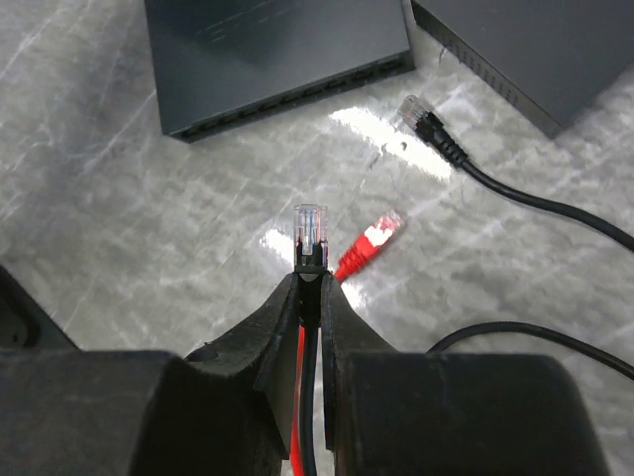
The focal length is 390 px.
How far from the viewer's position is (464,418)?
0.030 meters

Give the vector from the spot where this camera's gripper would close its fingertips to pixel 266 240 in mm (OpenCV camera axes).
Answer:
(-31, -16, 99)

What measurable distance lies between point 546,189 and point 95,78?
325mm

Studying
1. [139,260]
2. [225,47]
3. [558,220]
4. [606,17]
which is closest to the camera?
[606,17]

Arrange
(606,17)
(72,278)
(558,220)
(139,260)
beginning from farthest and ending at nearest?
(72,278) → (139,260) → (558,220) → (606,17)

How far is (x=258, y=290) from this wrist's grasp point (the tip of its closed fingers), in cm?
10.8

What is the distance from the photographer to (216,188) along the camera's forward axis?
0.857 ft

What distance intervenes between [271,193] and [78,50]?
0.696ft

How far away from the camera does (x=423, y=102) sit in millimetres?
216

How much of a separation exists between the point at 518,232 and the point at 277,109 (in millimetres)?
158

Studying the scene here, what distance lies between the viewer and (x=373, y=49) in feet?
0.657

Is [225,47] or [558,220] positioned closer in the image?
[558,220]

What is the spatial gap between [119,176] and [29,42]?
158mm

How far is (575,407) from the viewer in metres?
0.033

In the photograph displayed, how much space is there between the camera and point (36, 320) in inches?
12.51

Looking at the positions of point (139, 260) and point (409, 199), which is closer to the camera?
point (409, 199)

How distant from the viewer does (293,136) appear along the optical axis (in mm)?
243

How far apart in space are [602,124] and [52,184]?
38.1cm

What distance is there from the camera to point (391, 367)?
0.033 metres

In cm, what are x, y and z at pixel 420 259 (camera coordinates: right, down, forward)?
(5.3, 1.3, 21.6)

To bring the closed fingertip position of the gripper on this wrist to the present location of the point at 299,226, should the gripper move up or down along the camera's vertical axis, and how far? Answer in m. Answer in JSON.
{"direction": "up", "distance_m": 0.022}

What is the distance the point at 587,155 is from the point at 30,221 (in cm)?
40.2

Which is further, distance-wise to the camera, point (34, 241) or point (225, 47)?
point (34, 241)

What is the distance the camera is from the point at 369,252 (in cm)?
21.5

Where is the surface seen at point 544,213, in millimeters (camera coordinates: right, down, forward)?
(111, -11, 195)

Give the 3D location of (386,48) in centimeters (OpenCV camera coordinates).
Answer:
(3.2, -9.6, 19.8)

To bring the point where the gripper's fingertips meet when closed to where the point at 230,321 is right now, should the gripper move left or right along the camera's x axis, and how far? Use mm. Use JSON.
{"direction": "left", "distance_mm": 57}
